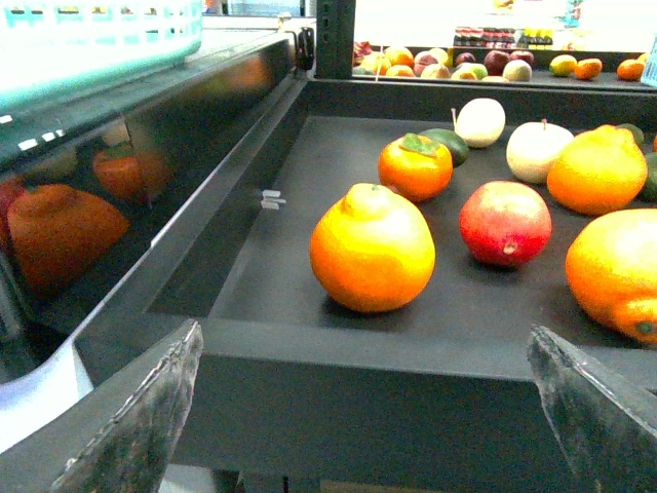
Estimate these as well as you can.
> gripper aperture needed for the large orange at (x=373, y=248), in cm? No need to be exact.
9 centimetres
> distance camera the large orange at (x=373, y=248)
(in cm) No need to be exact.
27 centimetres
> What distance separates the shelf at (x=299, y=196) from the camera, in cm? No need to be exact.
52 centimetres
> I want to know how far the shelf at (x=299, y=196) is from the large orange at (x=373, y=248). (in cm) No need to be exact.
26 centimetres
